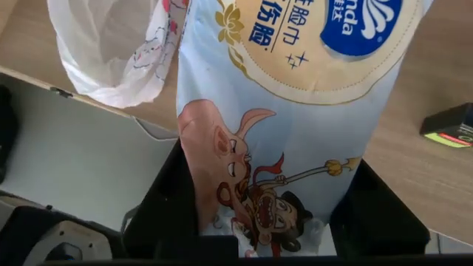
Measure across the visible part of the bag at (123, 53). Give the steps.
True size: about 20.0 cm
Edge pixels: (60, 53), (173, 53)
Size in pixels = 173 - 60 = 113 px
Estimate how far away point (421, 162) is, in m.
0.407
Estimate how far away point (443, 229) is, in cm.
38.3
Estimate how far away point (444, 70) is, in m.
0.432
